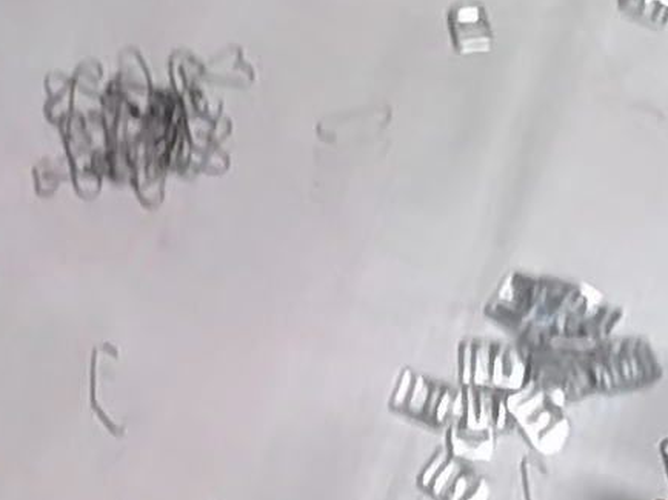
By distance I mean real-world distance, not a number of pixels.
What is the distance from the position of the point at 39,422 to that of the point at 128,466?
0.05 meters

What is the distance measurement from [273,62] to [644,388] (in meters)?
0.27

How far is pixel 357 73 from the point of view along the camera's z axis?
580 mm

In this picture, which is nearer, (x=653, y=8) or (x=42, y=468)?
(x=42, y=468)

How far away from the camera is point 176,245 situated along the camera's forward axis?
1.721 feet

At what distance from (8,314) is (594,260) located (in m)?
0.30

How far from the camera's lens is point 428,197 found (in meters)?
0.55

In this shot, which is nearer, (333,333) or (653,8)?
(333,333)

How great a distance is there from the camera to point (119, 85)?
1.839 feet

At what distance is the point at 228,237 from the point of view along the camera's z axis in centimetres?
52.9

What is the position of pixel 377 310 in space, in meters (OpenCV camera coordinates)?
(0.022, 0.030, 0.517)

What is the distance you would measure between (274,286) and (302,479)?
0.10 metres

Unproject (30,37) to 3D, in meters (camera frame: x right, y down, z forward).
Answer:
(-0.173, -0.121, 0.569)

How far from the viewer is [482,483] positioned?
476mm

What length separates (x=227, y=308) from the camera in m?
0.51

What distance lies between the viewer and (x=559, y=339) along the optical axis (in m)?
0.51

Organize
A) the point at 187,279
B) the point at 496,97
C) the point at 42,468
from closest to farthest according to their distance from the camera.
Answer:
the point at 42,468, the point at 187,279, the point at 496,97

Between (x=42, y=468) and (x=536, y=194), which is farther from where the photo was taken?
(x=536, y=194)

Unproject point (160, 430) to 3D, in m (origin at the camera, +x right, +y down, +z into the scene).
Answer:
(-0.082, 0.085, 0.478)

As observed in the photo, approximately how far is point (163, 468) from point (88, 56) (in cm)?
24.0

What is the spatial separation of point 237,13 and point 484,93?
14.9cm

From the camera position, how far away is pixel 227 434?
48.0 centimetres

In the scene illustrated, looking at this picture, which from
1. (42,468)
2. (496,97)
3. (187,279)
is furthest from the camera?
(496,97)
